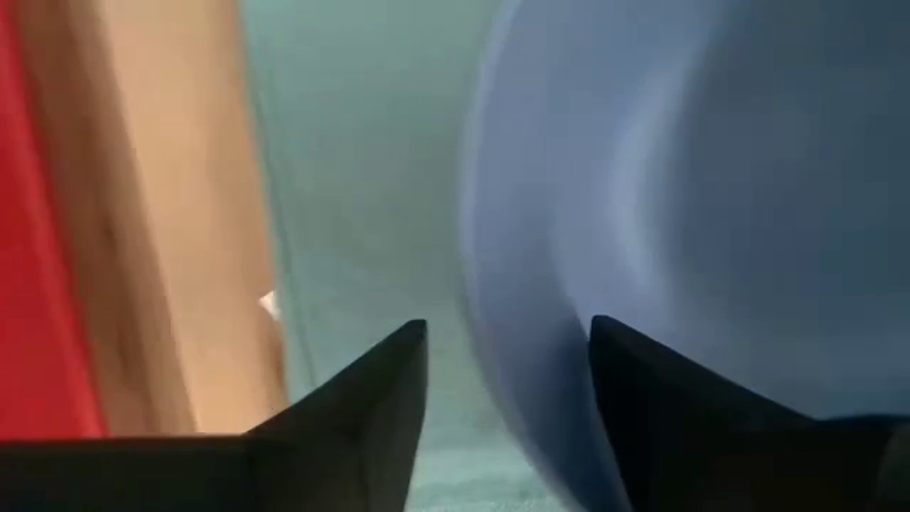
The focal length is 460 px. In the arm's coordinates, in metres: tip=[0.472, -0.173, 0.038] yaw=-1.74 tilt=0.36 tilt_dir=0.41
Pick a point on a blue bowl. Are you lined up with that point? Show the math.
Blue bowl: at (711, 214)
Where the gripper would land: (507, 336)
Gap right in the image ~ 0.052 m
Gap up in the image ~ 0.030 m
Image right, in the arm's axes = (cos(yaw), sin(yaw)) = (cos(-1.74), sin(-1.74)) = (-0.168, -0.986)
Image up, in the arm's axes = (-sin(yaw), cos(yaw)) = (0.986, -0.168)
Move = gap right * image right + gap up * image up = 0.052 * (-0.168, -0.986) + 0.030 * (0.986, -0.168) = (0.021, -0.056) m
Target = tip + move = (0.472, -0.173) + (0.021, -0.056) = (0.493, -0.229) m
Distance to move = sqrt(0.021**2 + (-0.056)**2) = 0.060 m
Lined up (within 0.02 m)? 0.060 >= 0.02, so no
